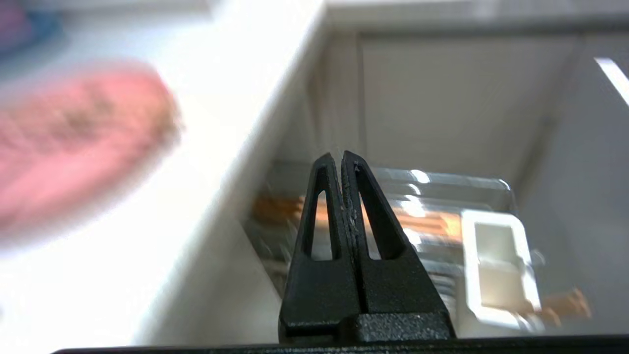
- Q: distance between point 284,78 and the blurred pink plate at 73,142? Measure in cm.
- About 17.7 cm
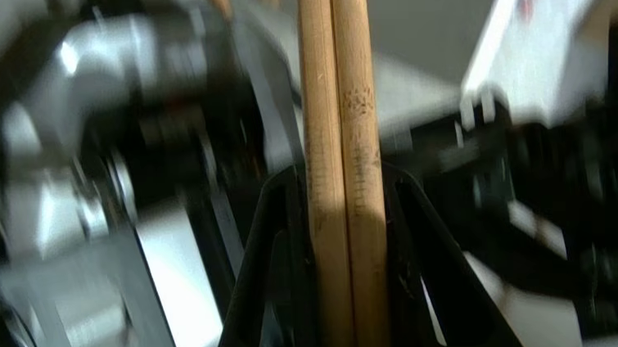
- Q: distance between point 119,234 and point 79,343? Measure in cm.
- About 9.8 cm
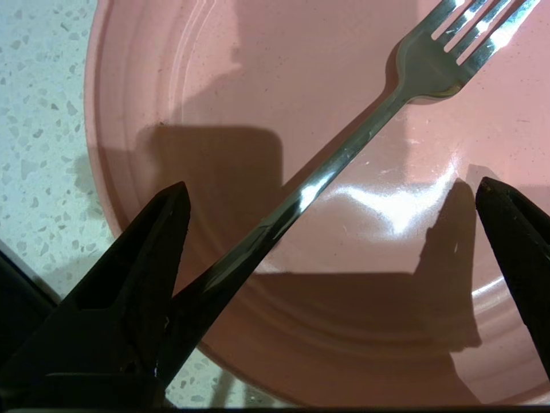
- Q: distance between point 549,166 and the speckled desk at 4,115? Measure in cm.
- About 19.8 cm
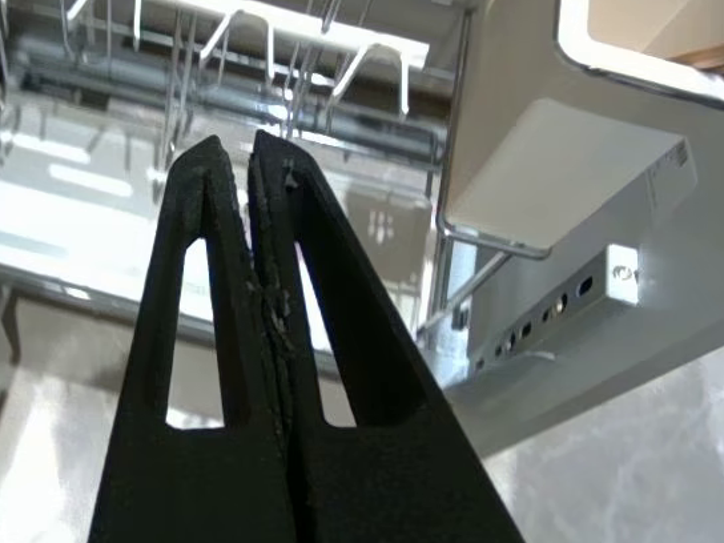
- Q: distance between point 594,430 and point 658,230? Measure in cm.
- About 45.7 cm
